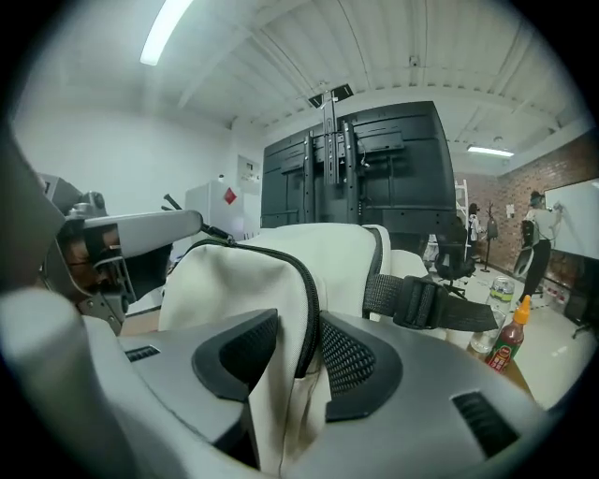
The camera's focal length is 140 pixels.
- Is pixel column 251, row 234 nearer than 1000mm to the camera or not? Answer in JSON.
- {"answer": false}
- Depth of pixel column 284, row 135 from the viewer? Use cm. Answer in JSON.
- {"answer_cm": 219}
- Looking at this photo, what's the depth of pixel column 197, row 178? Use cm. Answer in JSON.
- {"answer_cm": 163}
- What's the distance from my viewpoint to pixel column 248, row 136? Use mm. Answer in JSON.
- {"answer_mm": 2099}
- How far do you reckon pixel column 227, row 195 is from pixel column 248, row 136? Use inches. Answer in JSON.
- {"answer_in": 57}
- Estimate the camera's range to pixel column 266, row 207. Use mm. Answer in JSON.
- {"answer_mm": 1076}
